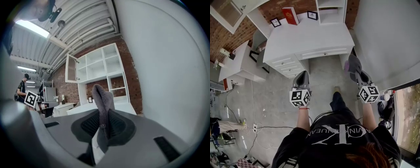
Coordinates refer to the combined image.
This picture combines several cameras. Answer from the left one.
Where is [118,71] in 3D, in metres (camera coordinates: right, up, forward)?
(0.213, 0.211, 0.799)

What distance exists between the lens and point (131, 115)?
0.222ft

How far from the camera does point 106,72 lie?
862 mm

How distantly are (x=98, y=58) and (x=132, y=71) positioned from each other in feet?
2.86

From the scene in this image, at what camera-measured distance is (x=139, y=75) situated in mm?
911

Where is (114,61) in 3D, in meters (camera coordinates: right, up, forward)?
(0.185, 0.491, 1.018)

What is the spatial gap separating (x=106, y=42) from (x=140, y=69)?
4.238ft

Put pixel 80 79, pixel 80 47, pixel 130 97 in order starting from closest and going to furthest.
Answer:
1. pixel 130 97
2. pixel 80 79
3. pixel 80 47

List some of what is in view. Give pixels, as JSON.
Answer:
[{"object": "grey cloth", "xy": [101, 96]}]

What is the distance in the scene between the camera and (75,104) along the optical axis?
141.6 centimetres

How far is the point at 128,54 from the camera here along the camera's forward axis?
1078 millimetres

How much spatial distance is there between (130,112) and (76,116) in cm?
48.3

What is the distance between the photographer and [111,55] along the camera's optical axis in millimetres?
1116

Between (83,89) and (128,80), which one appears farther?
(83,89)

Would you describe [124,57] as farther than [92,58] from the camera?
No

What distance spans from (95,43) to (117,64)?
1.20m

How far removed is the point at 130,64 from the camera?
104.8 cm

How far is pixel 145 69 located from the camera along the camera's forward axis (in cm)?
66.2
